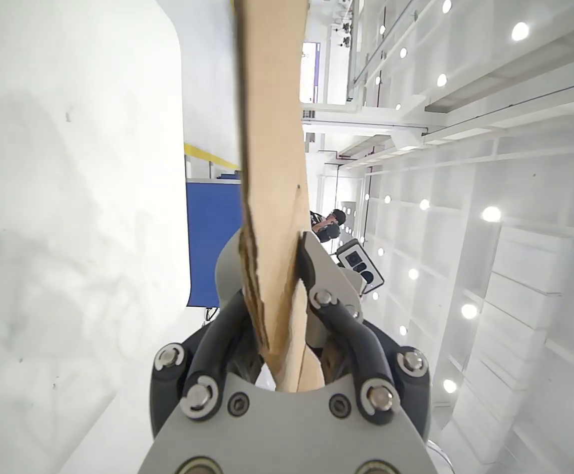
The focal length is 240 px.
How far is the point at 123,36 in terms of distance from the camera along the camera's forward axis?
305 mm

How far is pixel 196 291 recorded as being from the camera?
116.3cm

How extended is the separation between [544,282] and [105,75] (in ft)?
18.11

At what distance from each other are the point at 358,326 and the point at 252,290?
0.04m

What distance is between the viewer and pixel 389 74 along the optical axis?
6.57m

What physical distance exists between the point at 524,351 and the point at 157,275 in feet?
18.55

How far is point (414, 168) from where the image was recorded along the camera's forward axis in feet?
21.58

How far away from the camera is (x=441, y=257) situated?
5506mm

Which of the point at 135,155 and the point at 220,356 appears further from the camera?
the point at 135,155

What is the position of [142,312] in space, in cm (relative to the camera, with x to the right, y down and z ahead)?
(-23.6, 12.3, 38.3)

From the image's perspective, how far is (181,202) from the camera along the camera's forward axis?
0.52 metres

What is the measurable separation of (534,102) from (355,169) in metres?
5.32

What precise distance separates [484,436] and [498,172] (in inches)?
200.66

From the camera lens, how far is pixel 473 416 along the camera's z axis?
4.39 metres

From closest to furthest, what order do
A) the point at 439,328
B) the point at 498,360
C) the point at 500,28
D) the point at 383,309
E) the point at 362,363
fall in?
the point at 362,363 < the point at 500,28 < the point at 498,360 < the point at 439,328 < the point at 383,309

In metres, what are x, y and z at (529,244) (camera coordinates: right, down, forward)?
(4.136, 0.120, 3.827)

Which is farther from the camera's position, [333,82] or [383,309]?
[383,309]

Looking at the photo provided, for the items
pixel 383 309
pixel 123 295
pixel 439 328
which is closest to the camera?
pixel 123 295

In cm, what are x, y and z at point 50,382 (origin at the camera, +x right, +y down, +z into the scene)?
(-23.7, 14.6, 21.9)

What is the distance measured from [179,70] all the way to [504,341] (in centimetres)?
591.3

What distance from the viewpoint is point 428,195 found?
6087 mm

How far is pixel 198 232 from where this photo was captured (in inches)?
42.86

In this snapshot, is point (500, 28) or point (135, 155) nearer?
point (135, 155)
